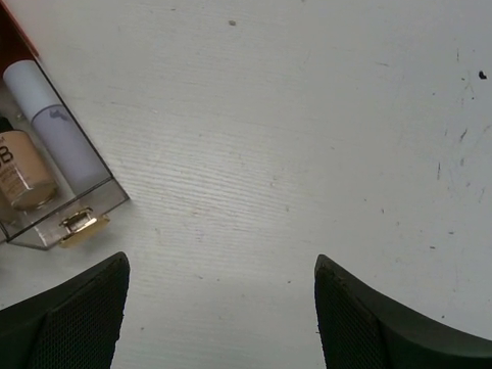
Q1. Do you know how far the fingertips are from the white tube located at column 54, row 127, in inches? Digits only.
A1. 8.6

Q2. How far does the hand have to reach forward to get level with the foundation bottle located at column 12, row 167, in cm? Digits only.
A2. 12.8

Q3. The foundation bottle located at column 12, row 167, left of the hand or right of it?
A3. left

